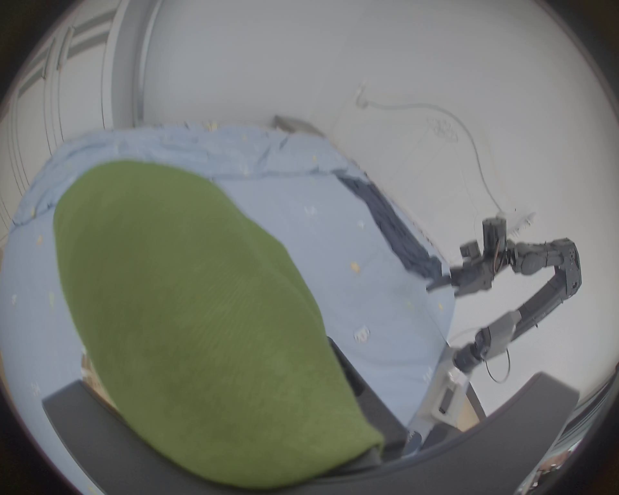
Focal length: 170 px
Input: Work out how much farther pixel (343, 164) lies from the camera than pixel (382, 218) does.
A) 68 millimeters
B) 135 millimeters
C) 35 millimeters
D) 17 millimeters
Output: B
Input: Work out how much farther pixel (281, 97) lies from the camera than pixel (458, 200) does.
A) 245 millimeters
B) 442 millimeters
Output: B
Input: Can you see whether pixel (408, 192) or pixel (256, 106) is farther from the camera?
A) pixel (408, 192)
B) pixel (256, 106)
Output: B
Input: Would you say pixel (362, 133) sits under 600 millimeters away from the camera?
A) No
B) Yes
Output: A
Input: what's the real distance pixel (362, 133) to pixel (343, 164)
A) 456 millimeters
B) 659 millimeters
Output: A
